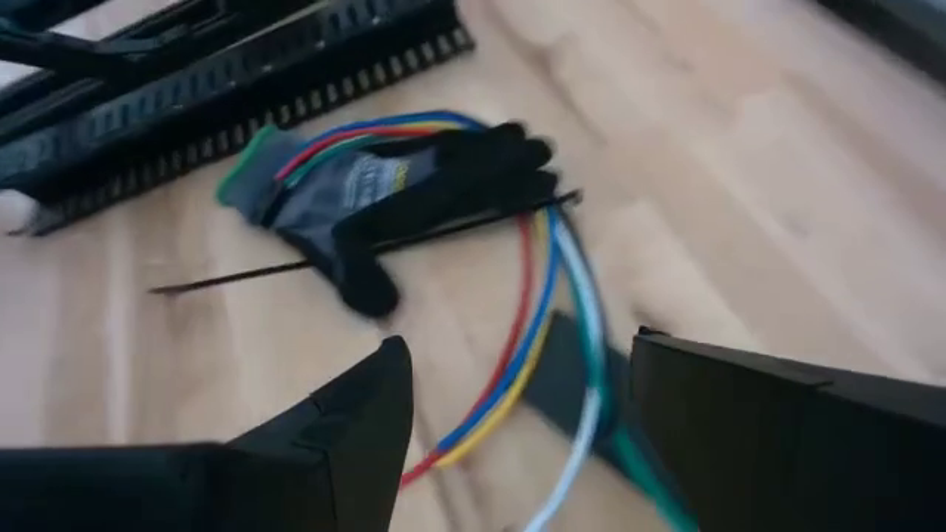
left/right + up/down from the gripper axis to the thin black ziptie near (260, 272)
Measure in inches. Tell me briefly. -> You'd move 6.1 inches to the left and 2.4 inches down.
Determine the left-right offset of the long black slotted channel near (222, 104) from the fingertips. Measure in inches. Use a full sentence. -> The side-to-side move that centers the gripper on the long black slotted channel near (222, 104) is 8.1 inches to the left.
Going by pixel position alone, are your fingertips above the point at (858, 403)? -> Yes.
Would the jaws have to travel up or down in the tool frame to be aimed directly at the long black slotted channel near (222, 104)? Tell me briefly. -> The gripper should go up.
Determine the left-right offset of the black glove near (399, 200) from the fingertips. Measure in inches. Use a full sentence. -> The side-to-side move that centers the gripper on the black glove near (399, 200) is 2.3 inches to the left.
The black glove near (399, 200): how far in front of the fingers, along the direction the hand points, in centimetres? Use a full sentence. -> For the fingertips to be even with the black glove near (399, 200), the arm must advance 19.6 centimetres.
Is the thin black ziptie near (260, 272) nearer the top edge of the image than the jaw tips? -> Yes.
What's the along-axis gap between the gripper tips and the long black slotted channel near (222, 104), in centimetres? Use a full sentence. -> The approach depth from the fingertips to the long black slotted channel near (222, 104) is about 28.9 centimetres.
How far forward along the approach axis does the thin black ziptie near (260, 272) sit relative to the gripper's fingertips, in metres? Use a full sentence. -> Only counting the approach direction, the thin black ziptie near (260, 272) is forward of the fingertip plane by 0.206 metres.
